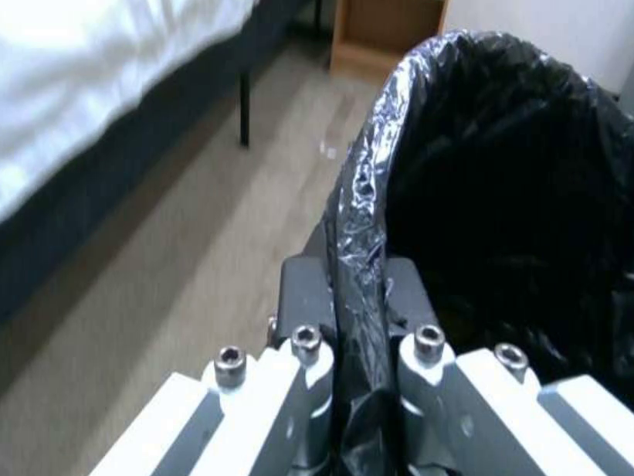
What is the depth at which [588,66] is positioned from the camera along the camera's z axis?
169.2 centimetres

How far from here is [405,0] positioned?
165.2 cm

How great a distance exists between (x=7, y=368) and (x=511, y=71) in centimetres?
70.9

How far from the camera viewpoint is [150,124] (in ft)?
1.77

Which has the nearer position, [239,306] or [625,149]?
[625,149]

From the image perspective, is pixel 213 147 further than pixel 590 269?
Yes

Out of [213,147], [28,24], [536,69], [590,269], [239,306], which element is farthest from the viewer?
[213,147]

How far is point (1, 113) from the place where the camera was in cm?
27.0

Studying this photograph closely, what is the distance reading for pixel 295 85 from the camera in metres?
1.42

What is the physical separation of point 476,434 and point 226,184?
92.0 centimetres

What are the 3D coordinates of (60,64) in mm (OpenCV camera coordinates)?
(-215, -109, 308)

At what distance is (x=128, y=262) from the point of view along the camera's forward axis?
0.73 metres

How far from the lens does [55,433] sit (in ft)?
1.65

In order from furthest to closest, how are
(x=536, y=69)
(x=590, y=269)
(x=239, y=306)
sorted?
(x=239, y=306) → (x=590, y=269) → (x=536, y=69)

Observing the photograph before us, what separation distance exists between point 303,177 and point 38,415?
687 millimetres

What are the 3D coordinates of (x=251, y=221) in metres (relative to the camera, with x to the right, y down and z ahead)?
(-0.152, -0.029, 0.862)

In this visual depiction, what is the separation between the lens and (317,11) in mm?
1817

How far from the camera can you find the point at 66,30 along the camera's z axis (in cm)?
30.7

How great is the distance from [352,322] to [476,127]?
0.405 feet

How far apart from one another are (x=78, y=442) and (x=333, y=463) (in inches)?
21.83

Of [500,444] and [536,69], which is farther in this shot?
[536,69]

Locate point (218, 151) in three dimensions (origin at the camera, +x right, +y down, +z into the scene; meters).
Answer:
(-0.276, -0.179, 1.038)

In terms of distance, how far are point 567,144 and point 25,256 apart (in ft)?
1.47
